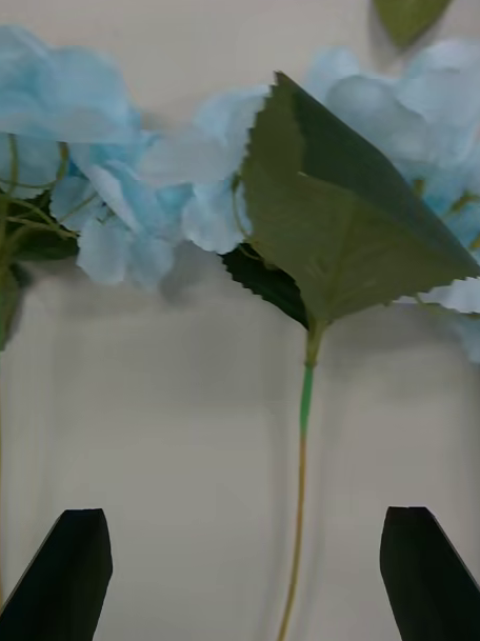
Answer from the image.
Taking 20 inches as the threshold, is the spot at (283,348) beyond it from the camera? Write 1 for yes and 0 for no.
=> 0
From where the camera sits, does the spot at (153,38) lie nearer than the spot at (391,366)? Write 1 for yes and 0 for no.
=> 0
How far off is the spot at (197,106) from whoever took this picture? Report lengths in inches. Just the number.
=> 9
Give me the range from the camera to the spot at (238,548). Report lengths in inches. Just the number.
=> 8
Compute the depth of the spot at (117,104) in camera coordinates. Report lengths in inches. Just the number.
=> 7
